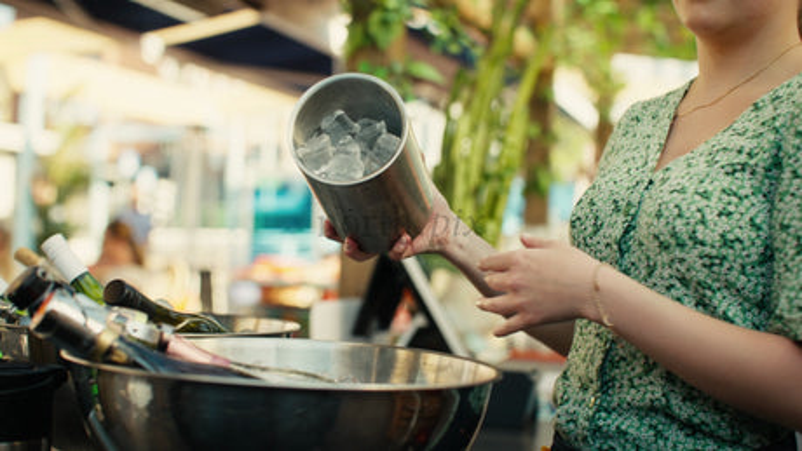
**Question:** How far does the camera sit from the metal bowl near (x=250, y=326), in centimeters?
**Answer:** 148.5 centimeters

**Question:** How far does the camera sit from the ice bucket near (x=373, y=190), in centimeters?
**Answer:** 123.8 centimeters

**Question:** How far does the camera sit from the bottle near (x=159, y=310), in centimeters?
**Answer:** 140.9 centimeters

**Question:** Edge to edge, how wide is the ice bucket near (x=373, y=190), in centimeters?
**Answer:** 13.0 centimeters

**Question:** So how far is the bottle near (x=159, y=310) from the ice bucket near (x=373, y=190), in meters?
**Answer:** 0.347 meters

